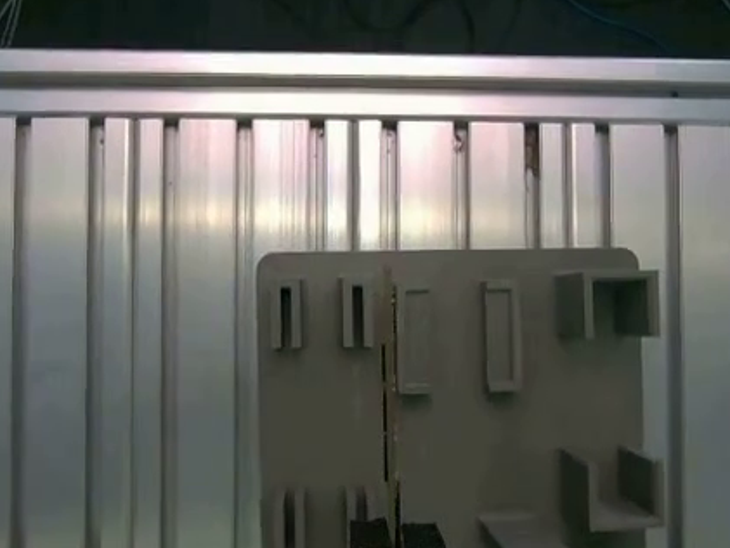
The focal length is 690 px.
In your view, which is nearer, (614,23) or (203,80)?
(203,80)

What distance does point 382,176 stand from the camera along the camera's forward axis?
14.98 inches

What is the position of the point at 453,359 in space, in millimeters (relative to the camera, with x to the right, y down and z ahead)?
(47, 46, 365)

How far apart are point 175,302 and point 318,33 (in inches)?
36.80

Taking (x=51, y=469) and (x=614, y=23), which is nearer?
(x=51, y=469)

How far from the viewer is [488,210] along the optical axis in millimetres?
381

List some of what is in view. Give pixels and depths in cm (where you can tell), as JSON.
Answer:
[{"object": "ram", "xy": [391, 382]}, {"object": "grey tray", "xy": [522, 436], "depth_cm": 36.6}]

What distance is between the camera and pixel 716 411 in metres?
0.383

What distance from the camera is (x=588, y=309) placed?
33.4 cm

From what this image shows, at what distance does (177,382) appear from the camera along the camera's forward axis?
1.199 feet

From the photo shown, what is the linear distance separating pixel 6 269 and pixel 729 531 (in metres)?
0.421

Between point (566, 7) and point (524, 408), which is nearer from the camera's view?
point (524, 408)

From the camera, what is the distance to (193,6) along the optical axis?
1.189m

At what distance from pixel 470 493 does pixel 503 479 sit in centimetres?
1.9

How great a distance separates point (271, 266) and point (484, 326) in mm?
117

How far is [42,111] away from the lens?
36.7 centimetres

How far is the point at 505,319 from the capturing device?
36.1 centimetres

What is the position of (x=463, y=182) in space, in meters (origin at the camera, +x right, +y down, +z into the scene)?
(0.055, -0.050, 0.385)
